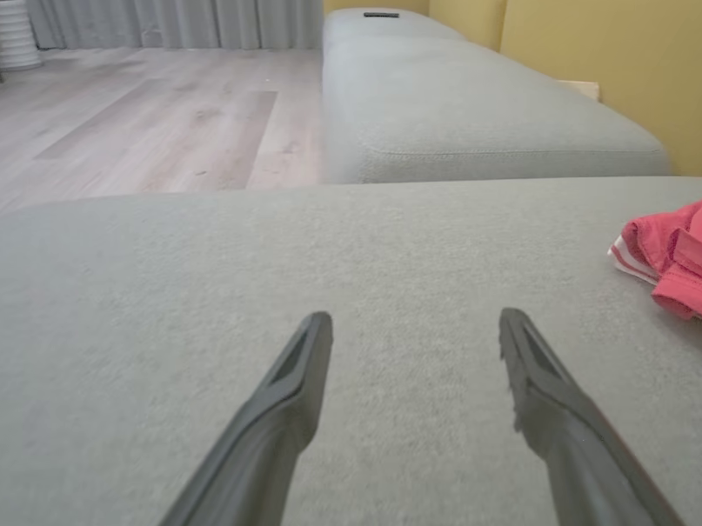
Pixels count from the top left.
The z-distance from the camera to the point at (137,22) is 339 centimetres.
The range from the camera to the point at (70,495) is 18 centimetres.
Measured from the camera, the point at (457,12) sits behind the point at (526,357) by 187 centimetres.
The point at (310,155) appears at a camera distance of 155 centimetres.
